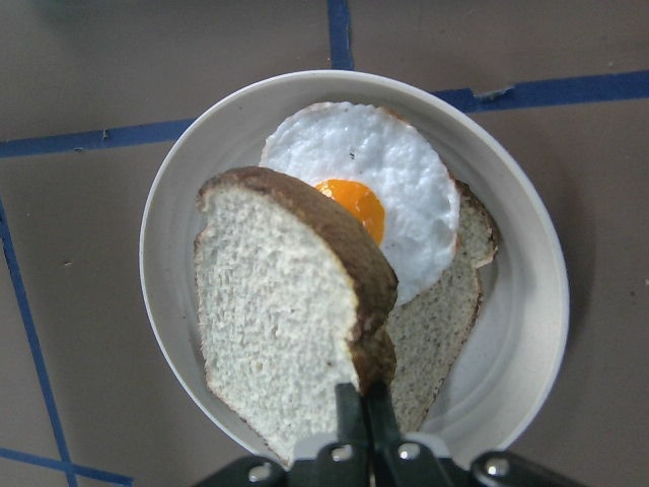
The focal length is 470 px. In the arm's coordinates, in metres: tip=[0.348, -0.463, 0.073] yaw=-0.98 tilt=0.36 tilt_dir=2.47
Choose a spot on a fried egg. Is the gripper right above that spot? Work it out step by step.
Fried egg: pixel (374, 198)
Where the gripper would land: (396, 343)
Gap right in the picture ~ -0.006 m
Gap up in the picture ~ 0.068 m
Picture right, in the arm's axes = (cos(yaw), sin(yaw)) = (cos(-0.98), sin(-0.98)) = (0.557, -0.830)
Picture up, in the arm's axes = (-sin(yaw), cos(yaw)) = (0.830, 0.557)
Move = gap right * picture right + gap up * picture up = -0.006 * (0.557, -0.830) + 0.068 * (0.830, 0.557) = (0.053, 0.043) m
Goal = tip + move = (0.348, -0.463) + (0.053, 0.043) = (0.401, -0.420) m
Distance to move = sqrt(0.053**2 + 0.043**2) = 0.068 m
Lined up (within 0.02 m)? 0.068 >= 0.02, so no
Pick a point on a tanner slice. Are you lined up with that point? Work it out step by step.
Tanner slice: pixel (445, 325)
Where the gripper would land: (396, 343)
Gap right in the picture ~ 0.021 m
Gap up in the picture ~ 0.012 m
Picture right, in the arm's axes = (cos(yaw), sin(yaw)) = (cos(-0.98), sin(-0.98)) = (0.557, -0.830)
Picture up, in the arm's axes = (-sin(yaw), cos(yaw)) = (0.830, 0.557)
Move = gap right * picture right + gap up * picture up = 0.021 * (0.557, -0.830) + 0.012 * (0.830, 0.557) = (0.022, -0.011) m
Goal = tip + move = (0.348, -0.463) + (0.022, -0.011) = (0.370, -0.474) m
Distance to move = sqrt(0.022**2 + (-0.011)**2) = 0.025 m
Lined up (within 0.02 m)? 0.025 >= 0.02, so no
